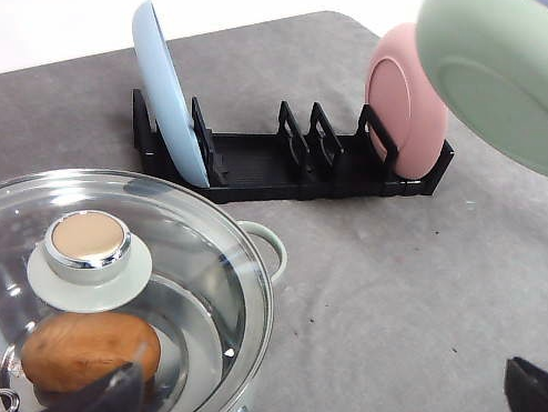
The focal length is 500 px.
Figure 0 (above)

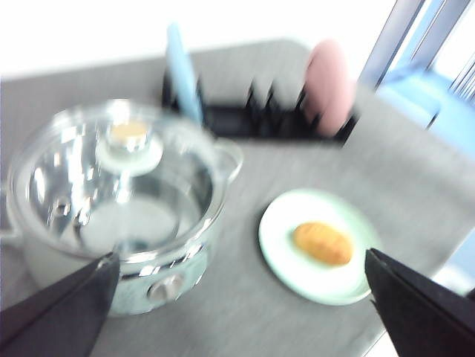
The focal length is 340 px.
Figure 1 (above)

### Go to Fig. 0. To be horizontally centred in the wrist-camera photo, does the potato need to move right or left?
right

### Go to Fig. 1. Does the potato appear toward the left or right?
right

